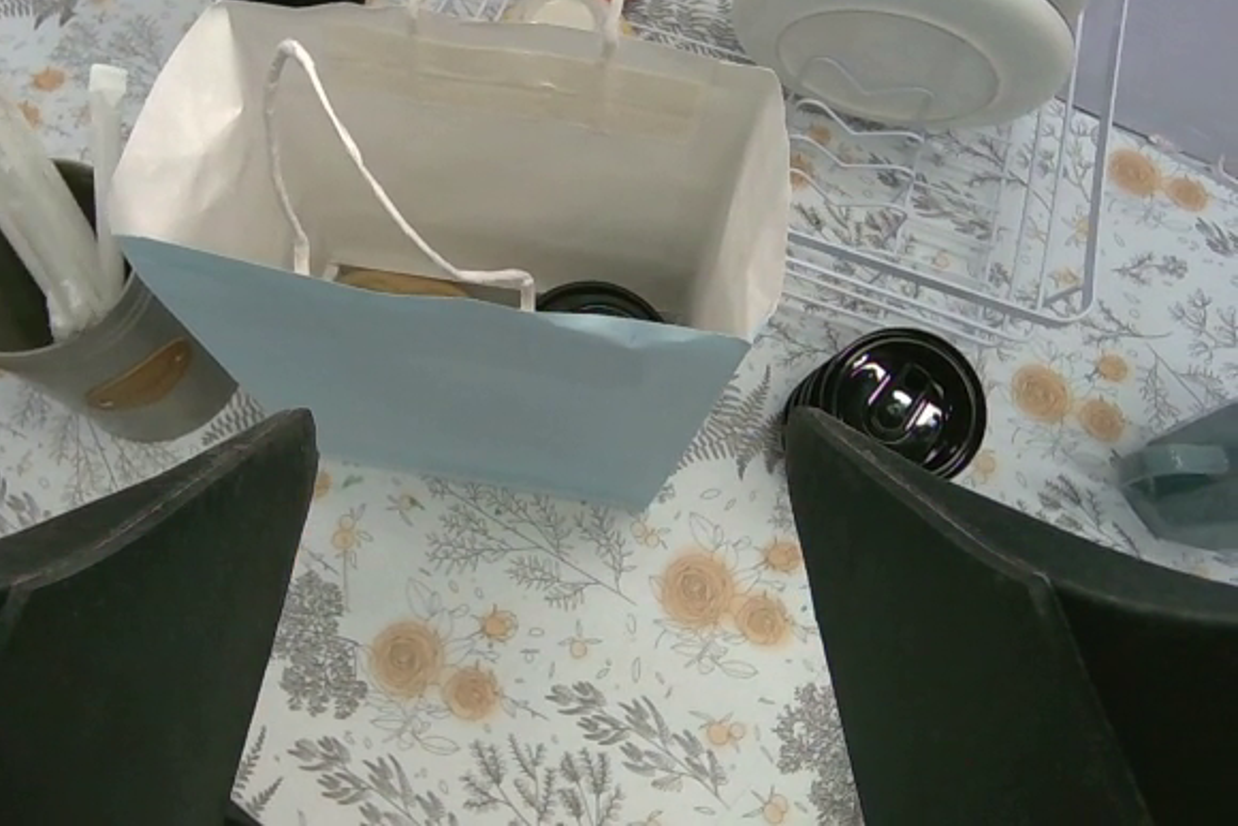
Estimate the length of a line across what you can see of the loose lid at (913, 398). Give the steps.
Real size ≈ 9.2 cm
Edges: (820, 367), (986, 422)
Size in the image = sqrt((986 - 820)^2 + (422 - 367)^2) = 175 px
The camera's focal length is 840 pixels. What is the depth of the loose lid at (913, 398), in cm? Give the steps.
Distance from the camera = focal length * real size / size in the image = 840 * 9.2 / 175 = 44.2 cm
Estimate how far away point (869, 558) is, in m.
0.109
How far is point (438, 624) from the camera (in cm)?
48.0
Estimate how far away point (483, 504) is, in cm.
50.6
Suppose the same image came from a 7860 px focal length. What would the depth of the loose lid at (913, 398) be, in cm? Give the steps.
Distance from the camera = focal length * real size / size in the image = 7860 * 9.2 / 175 = 413.2 cm
